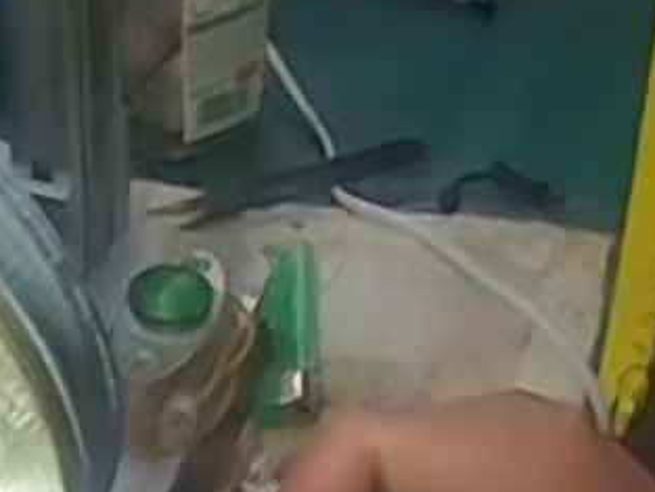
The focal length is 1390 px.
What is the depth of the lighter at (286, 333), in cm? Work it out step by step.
Opposite edges: (286, 243), (286, 427)
Real span ≈ 5.8 cm
Span in pixels = 427 − 243 = 184 px
Depth = focal length × real span ÷ span in pixels = 1390 × 5.8 ÷ 184 = 43.8 cm
